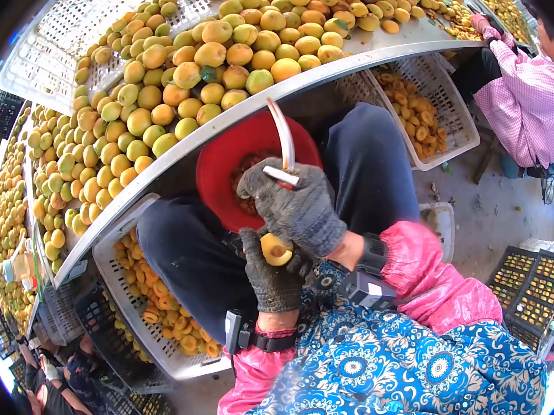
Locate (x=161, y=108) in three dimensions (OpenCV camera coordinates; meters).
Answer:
(-0.204, -0.177, 0.308)

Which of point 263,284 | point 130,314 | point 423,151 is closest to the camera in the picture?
point 263,284

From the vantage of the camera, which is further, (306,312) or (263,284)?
(306,312)

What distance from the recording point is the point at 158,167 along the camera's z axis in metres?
0.30

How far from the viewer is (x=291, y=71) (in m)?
0.30

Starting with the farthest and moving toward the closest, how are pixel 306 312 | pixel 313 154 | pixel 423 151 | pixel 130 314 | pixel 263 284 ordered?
1. pixel 423 151
2. pixel 130 314
3. pixel 313 154
4. pixel 306 312
5. pixel 263 284

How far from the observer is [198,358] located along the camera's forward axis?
0.57m

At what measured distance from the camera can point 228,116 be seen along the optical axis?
28.8 centimetres

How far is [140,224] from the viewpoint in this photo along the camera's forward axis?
27.7cm

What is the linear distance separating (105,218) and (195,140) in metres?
0.23

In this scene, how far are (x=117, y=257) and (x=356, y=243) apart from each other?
0.75 m

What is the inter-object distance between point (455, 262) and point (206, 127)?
3.420 ft

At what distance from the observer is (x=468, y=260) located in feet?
2.20

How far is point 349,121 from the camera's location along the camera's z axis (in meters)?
0.28

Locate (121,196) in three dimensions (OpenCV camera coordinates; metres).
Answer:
(-0.268, -0.023, 0.295)

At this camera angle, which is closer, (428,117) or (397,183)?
(397,183)

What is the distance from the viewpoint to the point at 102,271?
1.629 ft

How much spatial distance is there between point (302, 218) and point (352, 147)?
5.92 inches

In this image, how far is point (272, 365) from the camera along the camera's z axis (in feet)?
0.80

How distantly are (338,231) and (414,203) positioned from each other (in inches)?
6.40

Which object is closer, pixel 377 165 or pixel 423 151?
pixel 377 165

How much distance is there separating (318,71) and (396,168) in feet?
0.63

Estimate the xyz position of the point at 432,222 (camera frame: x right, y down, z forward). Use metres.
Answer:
(0.643, 0.053, 0.710)
